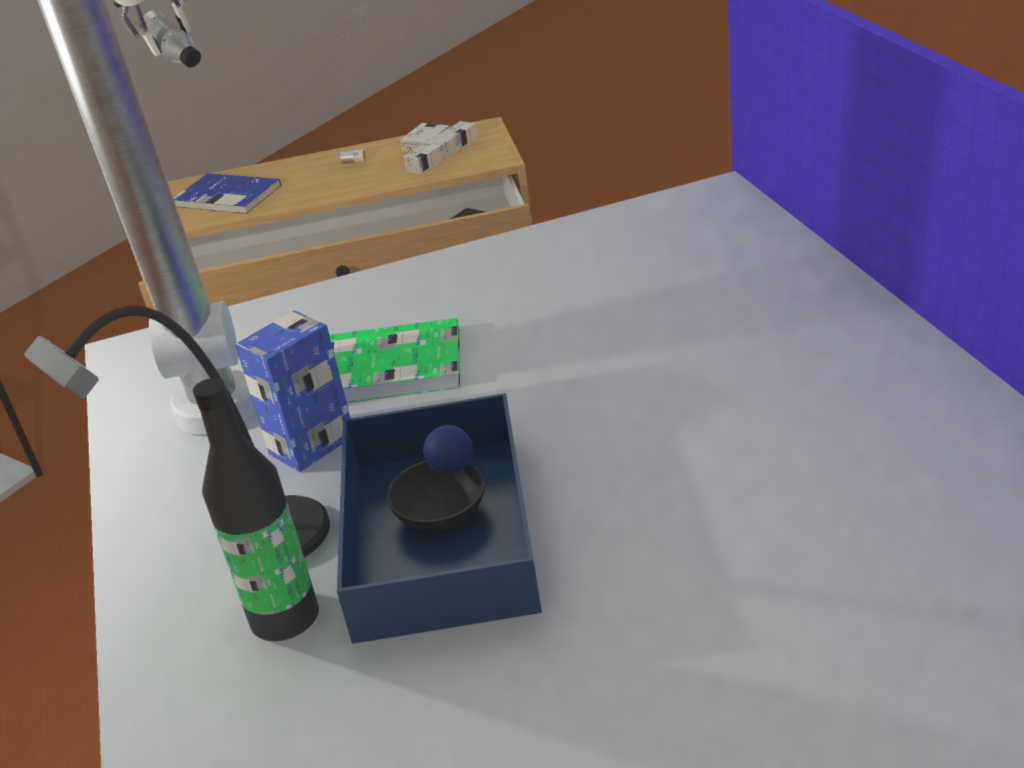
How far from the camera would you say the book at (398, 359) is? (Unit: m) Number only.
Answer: 1.63
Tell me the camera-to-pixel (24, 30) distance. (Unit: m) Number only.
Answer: 3.41
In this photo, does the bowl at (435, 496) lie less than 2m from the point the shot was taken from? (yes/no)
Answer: yes
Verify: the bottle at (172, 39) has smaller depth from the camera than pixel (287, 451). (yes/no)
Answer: no
